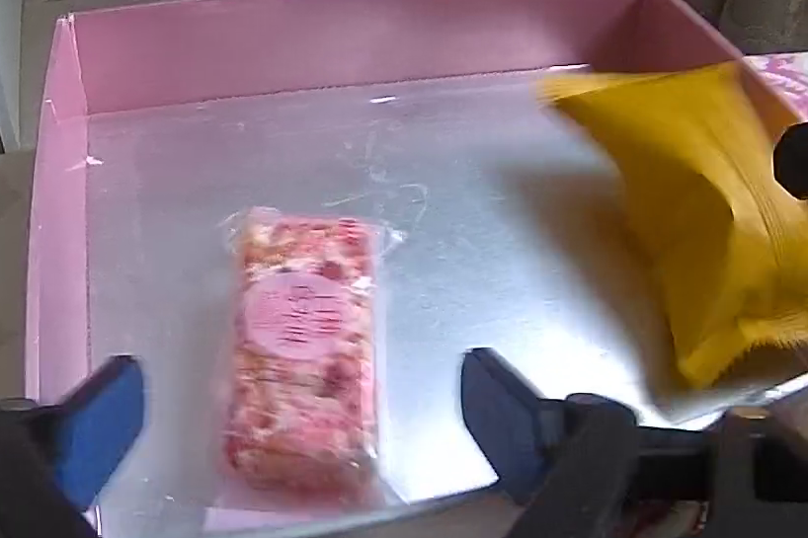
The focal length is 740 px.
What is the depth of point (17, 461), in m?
0.08
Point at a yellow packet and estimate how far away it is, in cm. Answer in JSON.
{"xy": [749, 268], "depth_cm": 17.8}
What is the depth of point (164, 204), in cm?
24.2
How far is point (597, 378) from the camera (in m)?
0.19
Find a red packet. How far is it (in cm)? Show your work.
Location: (304, 388)
Edge pixels: (235, 347), (374, 357)
Span in pixels = √((374 - 235)² + (357 - 347)²) = 139 px
True span ≈ 3.3 cm
Depth = focal length × true span / span in pixels = 740 × 3.3 / 139 = 17.6 cm
